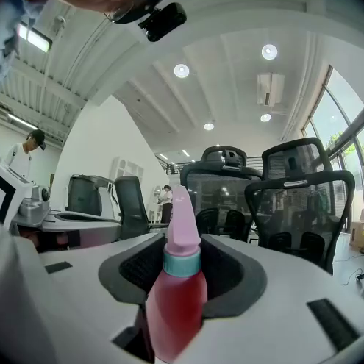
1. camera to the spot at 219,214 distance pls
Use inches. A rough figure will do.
24
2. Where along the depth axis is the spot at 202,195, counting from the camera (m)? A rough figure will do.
0.61
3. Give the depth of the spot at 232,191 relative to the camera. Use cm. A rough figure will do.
59
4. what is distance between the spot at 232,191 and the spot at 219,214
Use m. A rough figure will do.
0.15
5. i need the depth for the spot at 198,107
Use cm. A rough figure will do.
480
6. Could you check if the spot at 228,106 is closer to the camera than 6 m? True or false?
True
